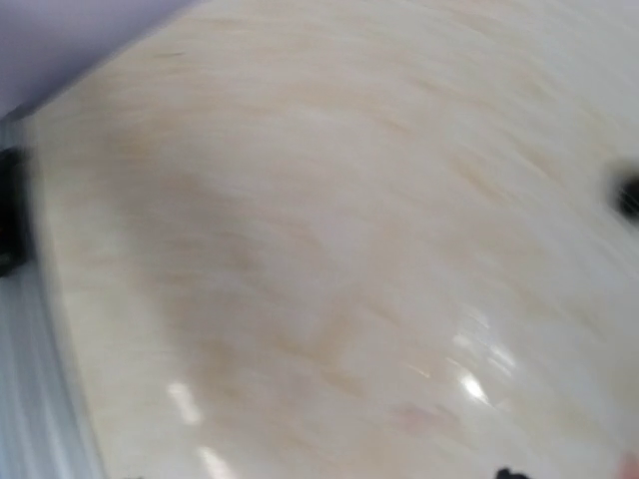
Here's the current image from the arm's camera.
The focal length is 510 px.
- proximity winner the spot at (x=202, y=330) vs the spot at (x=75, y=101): the spot at (x=202, y=330)
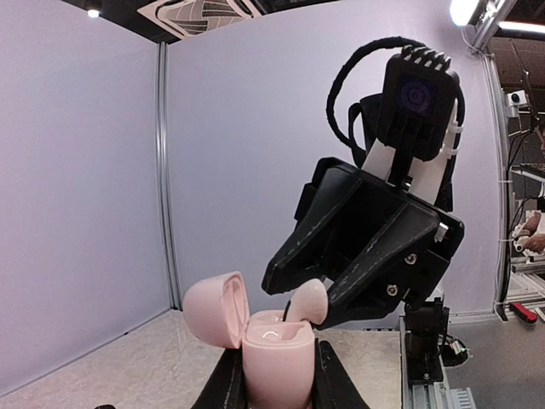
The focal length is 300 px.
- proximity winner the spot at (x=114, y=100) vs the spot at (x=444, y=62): the spot at (x=444, y=62)
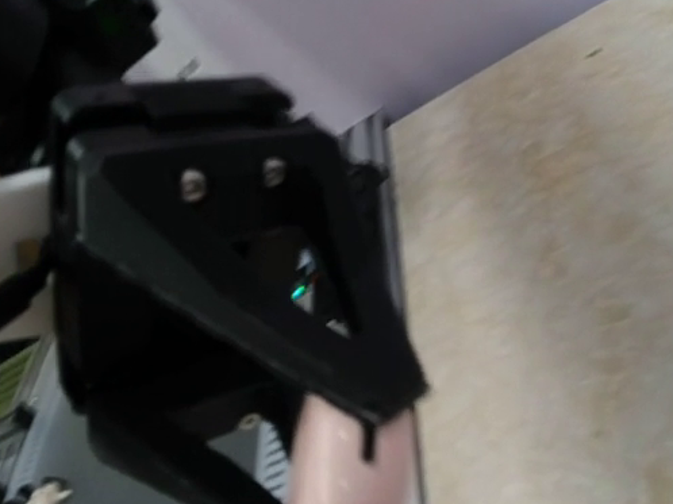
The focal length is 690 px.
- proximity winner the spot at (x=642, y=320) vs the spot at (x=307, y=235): the spot at (x=307, y=235)
